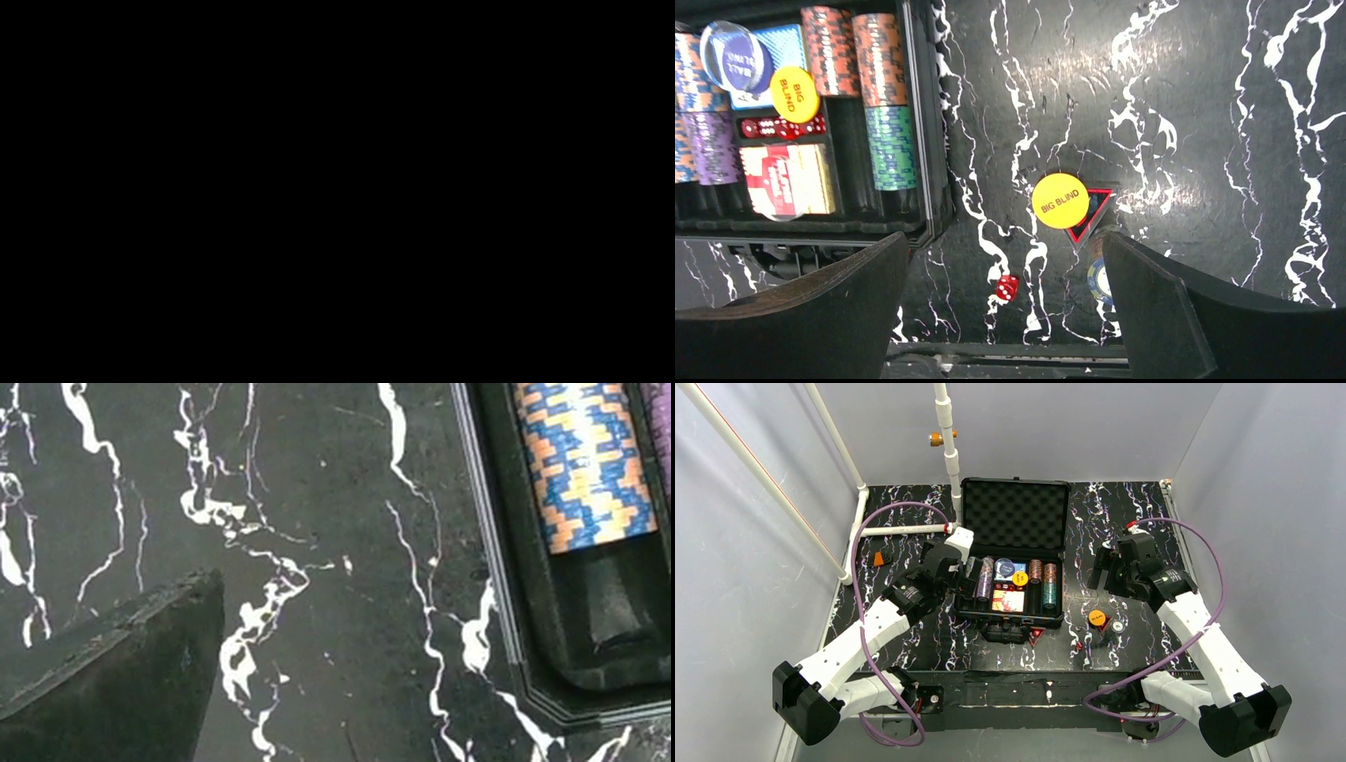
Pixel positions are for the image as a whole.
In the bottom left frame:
Given the spot at [56, 417] and the spot at [356, 566], return the one farther from the camera.
the spot at [56, 417]
From the camera, how far is the spot at [150, 483]?
about 14.7 inches
How far into the scene is the spot at [325, 497], counting from the camera?
about 13.5 inches
Is the spot at [456, 743] less than 20 inches from the camera? Return a boolean.
true
Checking: how far is the spot at [229, 654] from my camera right now?
about 14.3 inches
